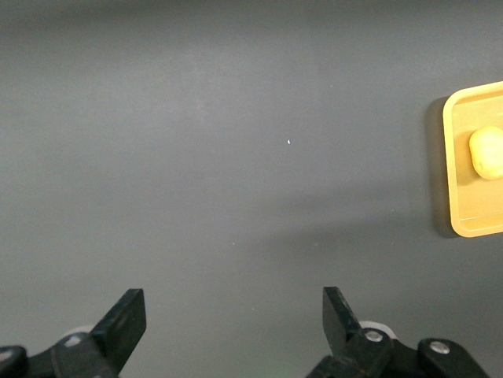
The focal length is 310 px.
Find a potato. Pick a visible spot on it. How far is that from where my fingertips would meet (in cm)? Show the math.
Where the fingertips would meet: pixel (234, 307), depth ≈ 16.4 cm
Potato: pixel (487, 153), depth ≈ 51.4 cm
Ahead = object depth − fingertip depth = 51.4 − 16.4 = 35.0 cm
Right of the fingertips ≈ 40.8 cm
Down from the fingertips ≈ -12.8 cm
Total distance = √(ahead² + right² + down²) = √(35.0² + 40.8² + (-12.8)²) = 55.3 cm
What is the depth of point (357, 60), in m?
0.53
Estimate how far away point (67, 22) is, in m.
0.53
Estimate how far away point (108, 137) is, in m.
0.56
